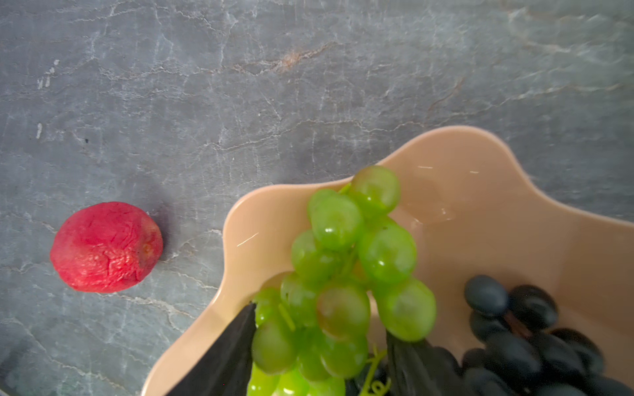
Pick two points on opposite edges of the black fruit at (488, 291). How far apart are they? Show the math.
True span ≈ 1.7 cm
Opposite edges: (477, 311), (495, 280)
Span in pixels = √((495 − 477)² + (311 − 280)²) = 36 px
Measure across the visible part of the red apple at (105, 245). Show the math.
True span ≈ 5.8 cm
Opposite edges: (92, 206), (120, 290)
Span in pixels = √((120 − 92)² + (290 − 206)²) = 89 px
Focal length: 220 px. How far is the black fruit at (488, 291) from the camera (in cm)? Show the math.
Depth = focal length × true span ÷ span in pixels = 220 × 1.7 ÷ 36 = 10.4 cm
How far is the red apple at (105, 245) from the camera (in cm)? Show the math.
Depth = focal length × true span ÷ span in pixels = 220 × 5.8 ÷ 89 = 14.3 cm
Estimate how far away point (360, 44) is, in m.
0.17
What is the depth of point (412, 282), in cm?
7.2
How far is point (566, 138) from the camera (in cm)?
13.8
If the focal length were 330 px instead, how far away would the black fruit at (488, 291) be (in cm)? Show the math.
Depth = focal length × true span ÷ span in pixels = 330 × 1.7 ÷ 36 = 15.6 cm
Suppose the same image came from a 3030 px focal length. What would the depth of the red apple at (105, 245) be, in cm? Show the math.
Depth = focal length × true span ÷ span in pixels = 3030 × 5.8 ÷ 89 = 197.5 cm
